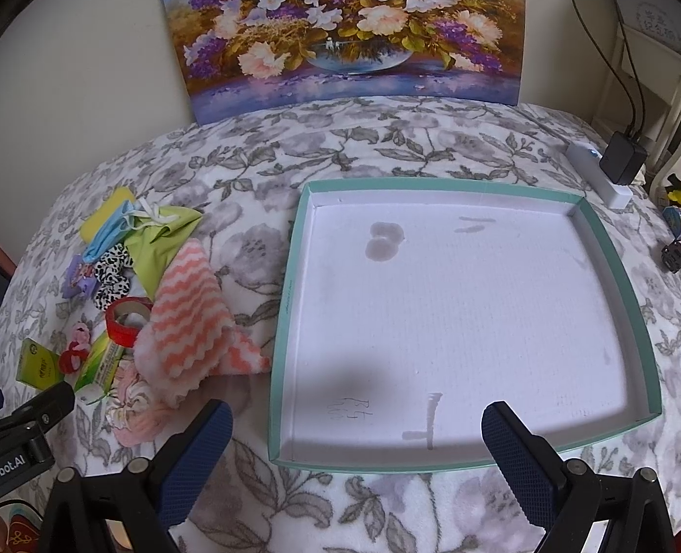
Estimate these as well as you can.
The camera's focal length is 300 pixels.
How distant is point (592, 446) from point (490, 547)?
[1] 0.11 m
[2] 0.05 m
1
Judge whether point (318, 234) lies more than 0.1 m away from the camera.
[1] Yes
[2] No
1
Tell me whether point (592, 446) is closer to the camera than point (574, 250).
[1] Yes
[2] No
1
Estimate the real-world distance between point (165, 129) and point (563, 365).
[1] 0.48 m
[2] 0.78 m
2
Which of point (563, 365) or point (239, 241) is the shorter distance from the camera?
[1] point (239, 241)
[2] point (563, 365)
2
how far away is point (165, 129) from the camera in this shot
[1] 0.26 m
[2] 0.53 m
2
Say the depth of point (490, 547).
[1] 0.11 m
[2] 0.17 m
1
